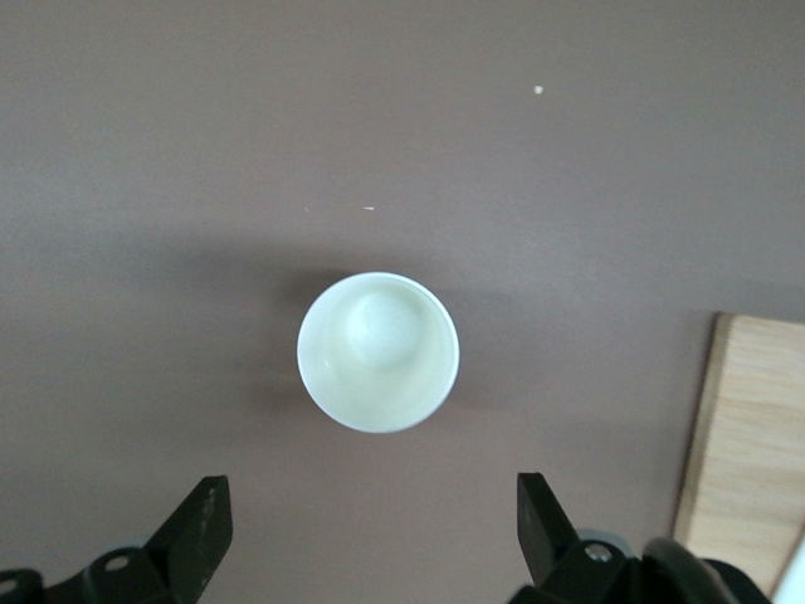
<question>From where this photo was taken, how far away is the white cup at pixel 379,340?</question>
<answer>I'd say 30.8 centimetres.</answer>
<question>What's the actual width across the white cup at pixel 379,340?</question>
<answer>Just about 7.7 centimetres.</answer>
